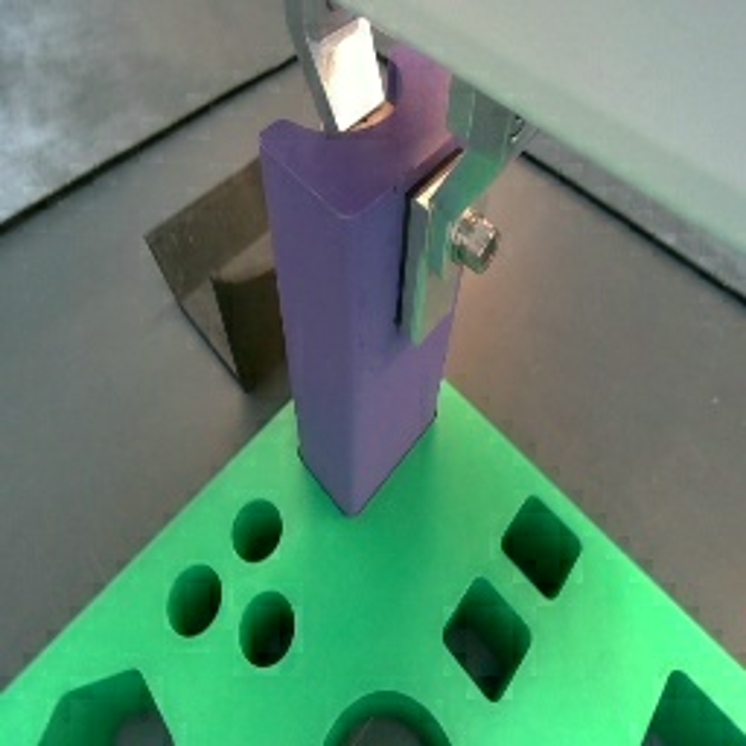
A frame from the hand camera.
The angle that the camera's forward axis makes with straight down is 38°.
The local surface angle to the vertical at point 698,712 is 2°.
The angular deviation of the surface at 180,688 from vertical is 90°.
